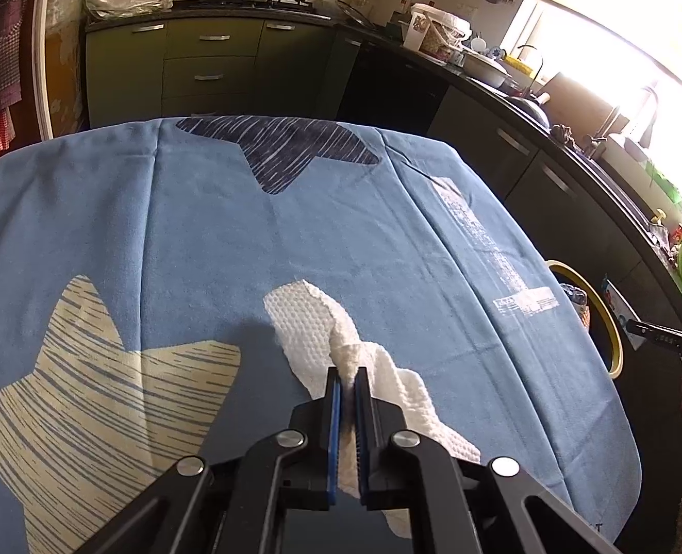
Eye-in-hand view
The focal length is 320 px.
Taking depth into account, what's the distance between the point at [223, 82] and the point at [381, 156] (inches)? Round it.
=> Best guess: 57 in.
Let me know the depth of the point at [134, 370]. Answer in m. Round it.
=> I'd estimate 0.15 m.
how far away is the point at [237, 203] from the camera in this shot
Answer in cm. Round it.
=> Around 26 cm.
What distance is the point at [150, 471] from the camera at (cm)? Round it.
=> I'd estimate 12 cm.
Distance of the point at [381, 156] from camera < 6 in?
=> No
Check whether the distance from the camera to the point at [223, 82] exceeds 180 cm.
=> No
